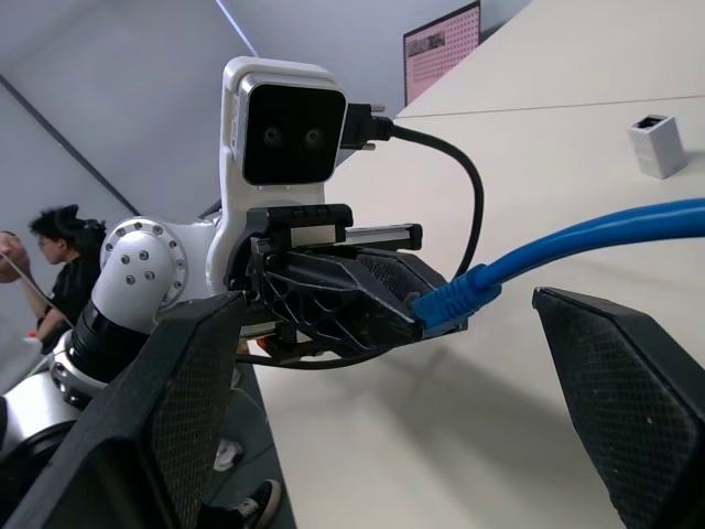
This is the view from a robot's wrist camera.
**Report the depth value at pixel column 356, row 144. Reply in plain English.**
Pixel column 356, row 144 sits about 0.200 meters away.

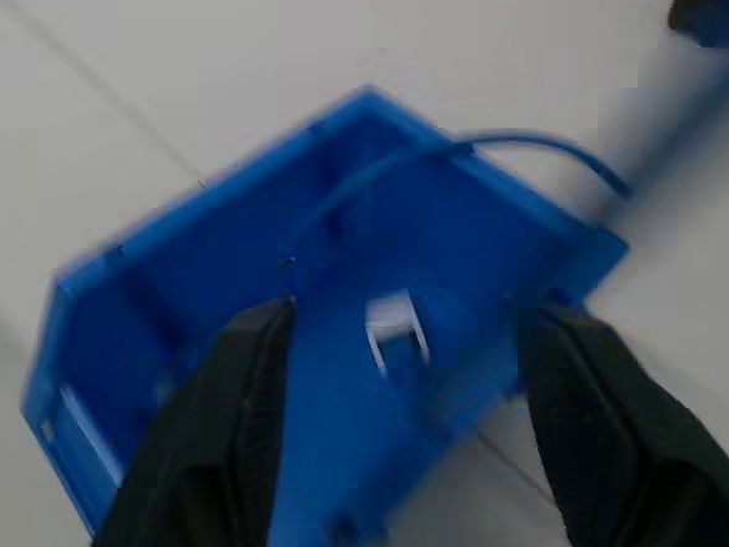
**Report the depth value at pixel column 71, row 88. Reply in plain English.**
Pixel column 71, row 88 sits about 0.361 meters away.

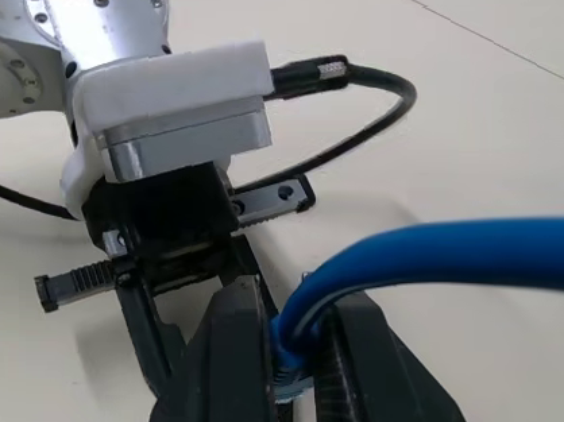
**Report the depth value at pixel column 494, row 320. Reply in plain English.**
Pixel column 494, row 320 sits about 0.221 meters away.

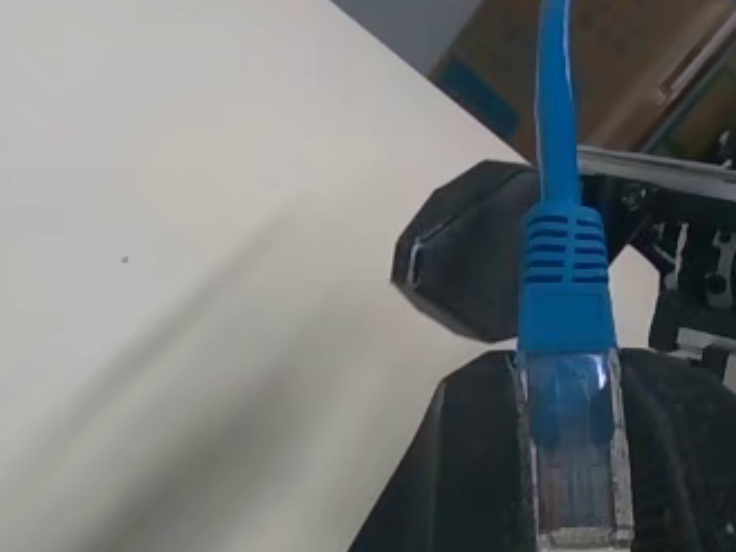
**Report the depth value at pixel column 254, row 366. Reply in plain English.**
Pixel column 254, row 366 sits about 0.271 meters away.

